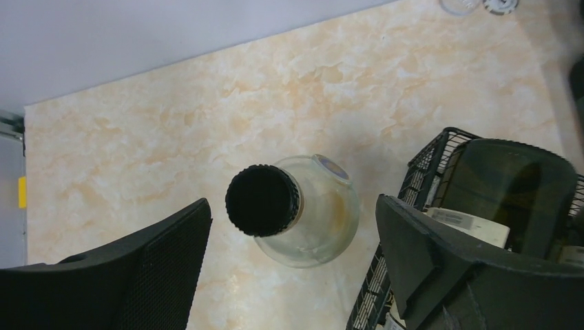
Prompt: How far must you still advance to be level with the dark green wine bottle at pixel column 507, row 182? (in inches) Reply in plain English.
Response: The axial distance from the jaws to the dark green wine bottle at pixel column 507, row 182 is 0.9 inches.

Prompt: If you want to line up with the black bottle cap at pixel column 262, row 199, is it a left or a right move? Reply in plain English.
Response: The side of the gripper that the black bottle cap at pixel column 262, row 199 is on is the left.

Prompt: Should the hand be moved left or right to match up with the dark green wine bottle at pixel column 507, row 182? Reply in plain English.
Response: The side of the gripper that the dark green wine bottle at pixel column 507, row 182 is on is the right.

